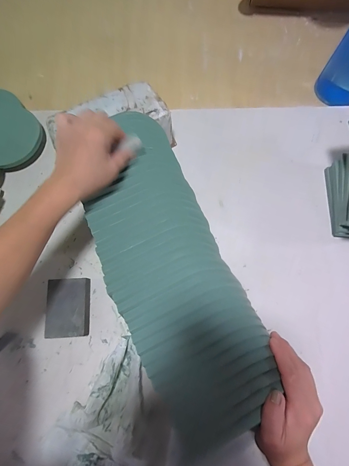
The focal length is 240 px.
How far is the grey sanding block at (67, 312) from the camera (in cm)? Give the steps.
Edge pixels: (67, 278), (67, 337)
Physical size ≈ 10.4 cm
Size in the image = 337 - 278 = 59 px
Distance = focal length * physical size / size in the image = 240 * 10.4 / 59 = 42.3 cm
